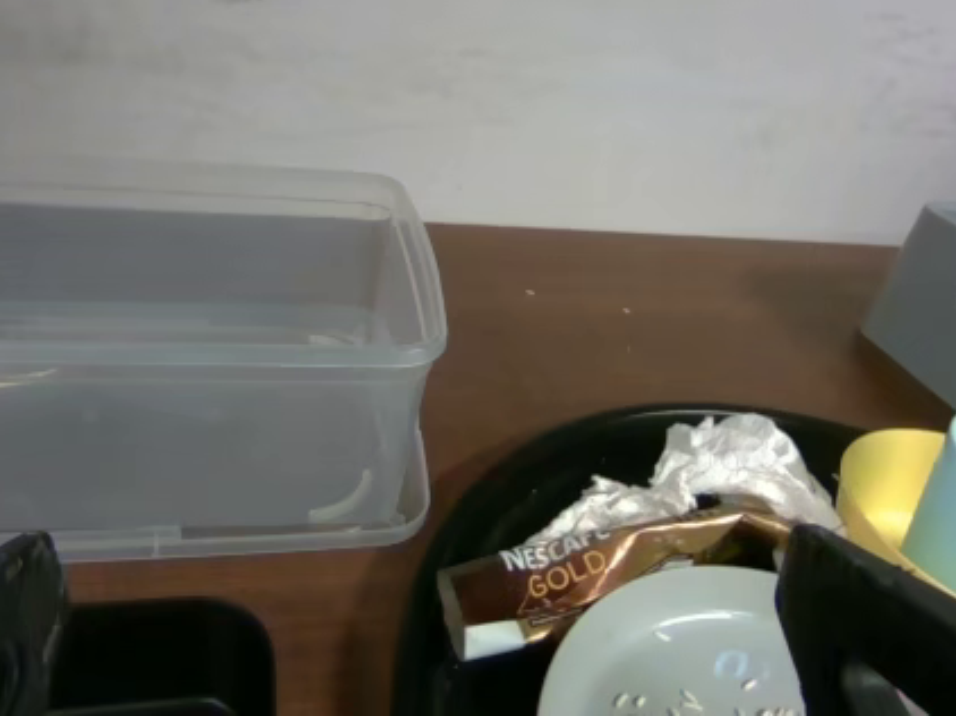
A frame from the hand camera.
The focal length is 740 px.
Q1. What's the fingertip-to-target distance if the target is the round black tray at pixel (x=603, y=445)? Use centimetres.
A1. roughly 31.2 cm

